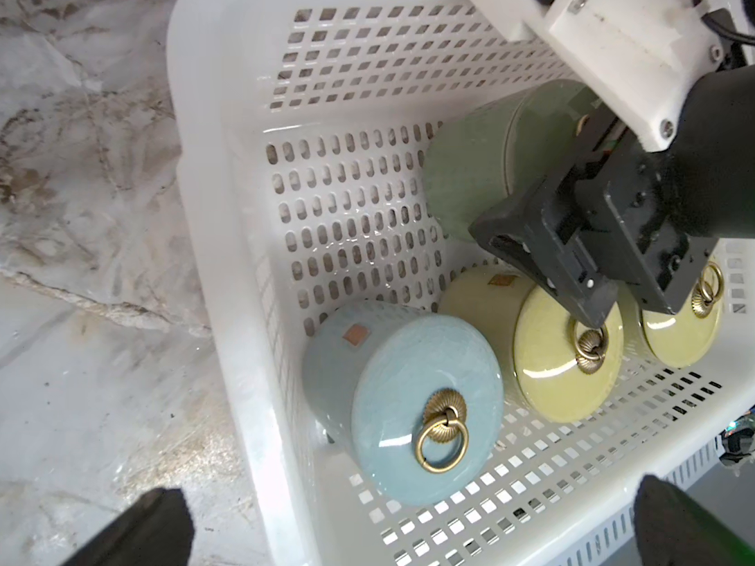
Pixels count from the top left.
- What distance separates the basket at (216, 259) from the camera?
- roughly 15.5 cm
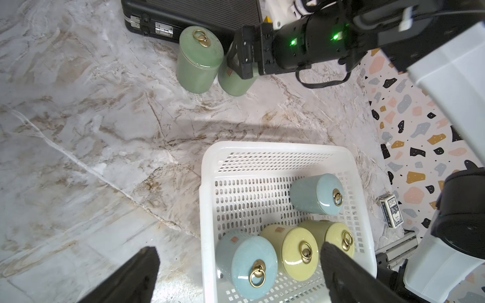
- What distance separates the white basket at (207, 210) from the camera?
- roughly 22.8 cm
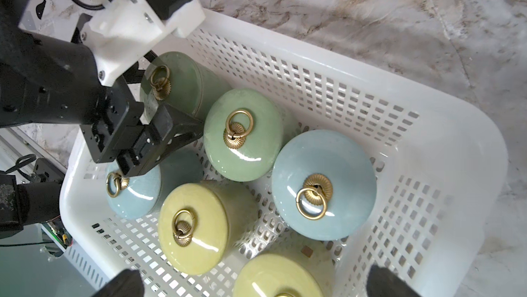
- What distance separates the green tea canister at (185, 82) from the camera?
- roughly 23.7 cm
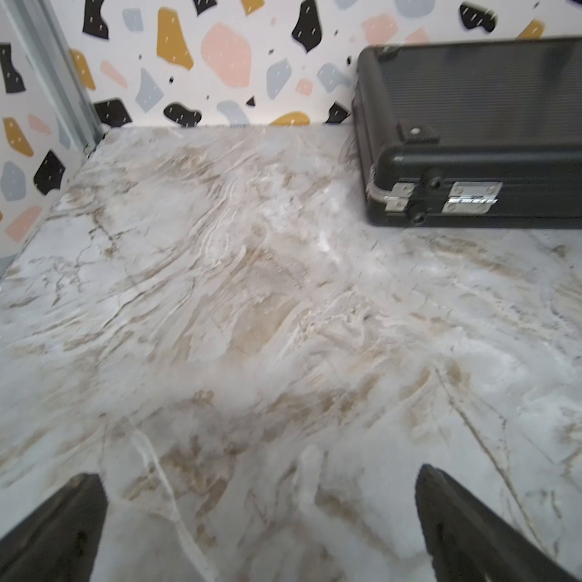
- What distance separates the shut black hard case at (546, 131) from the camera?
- roughly 22.6 cm
